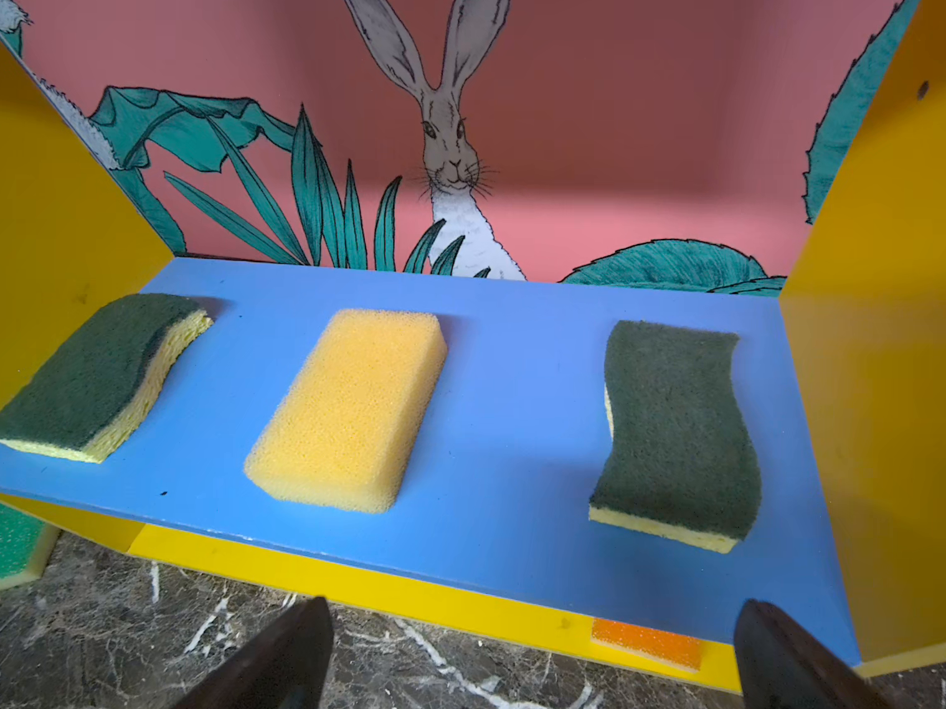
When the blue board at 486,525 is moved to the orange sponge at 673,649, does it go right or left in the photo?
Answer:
Right.
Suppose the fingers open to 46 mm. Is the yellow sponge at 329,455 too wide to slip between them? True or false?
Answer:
True.
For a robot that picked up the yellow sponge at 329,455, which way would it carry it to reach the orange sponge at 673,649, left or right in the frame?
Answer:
Right.
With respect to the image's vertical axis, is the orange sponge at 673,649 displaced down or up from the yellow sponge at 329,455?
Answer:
Down.
